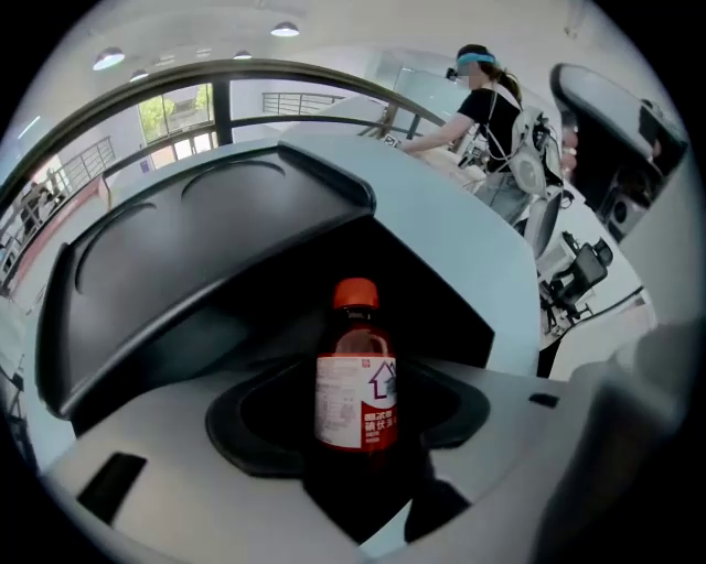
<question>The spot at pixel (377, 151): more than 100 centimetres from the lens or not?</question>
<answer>no</answer>
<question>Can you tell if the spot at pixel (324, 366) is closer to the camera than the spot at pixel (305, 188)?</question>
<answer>yes</answer>
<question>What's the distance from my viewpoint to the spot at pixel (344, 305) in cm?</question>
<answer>9.0 centimetres</answer>
